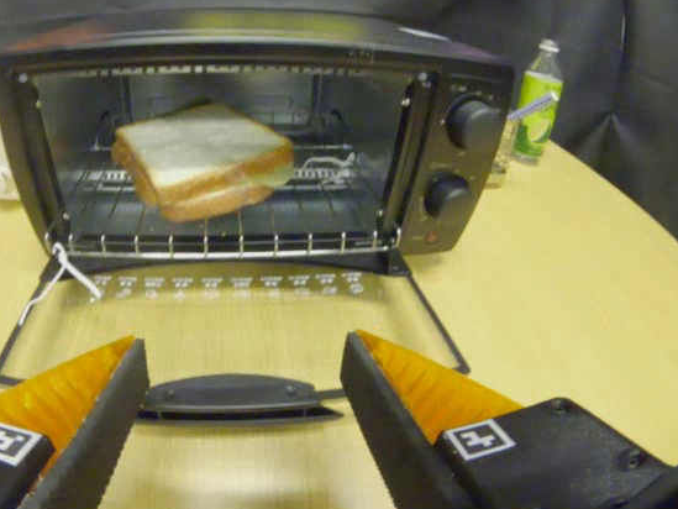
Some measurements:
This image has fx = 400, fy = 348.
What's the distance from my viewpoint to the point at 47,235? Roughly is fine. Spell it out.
twenty-two centimetres
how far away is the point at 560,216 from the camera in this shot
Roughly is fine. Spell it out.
forty-four centimetres
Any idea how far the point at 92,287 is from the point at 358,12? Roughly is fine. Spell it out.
sixty-five centimetres
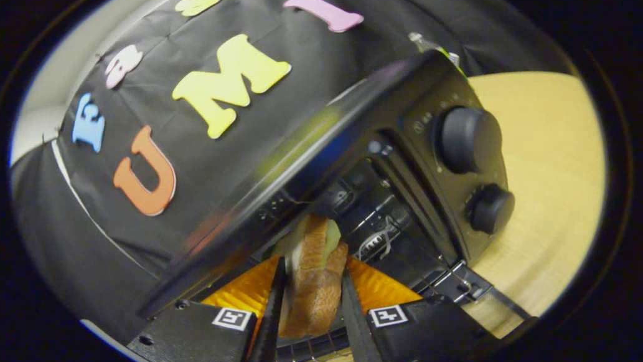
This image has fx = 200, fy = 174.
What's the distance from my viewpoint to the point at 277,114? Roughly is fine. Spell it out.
fifty-four centimetres
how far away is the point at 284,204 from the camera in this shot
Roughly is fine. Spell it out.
seven centimetres
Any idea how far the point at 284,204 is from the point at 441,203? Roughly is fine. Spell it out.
seven centimetres
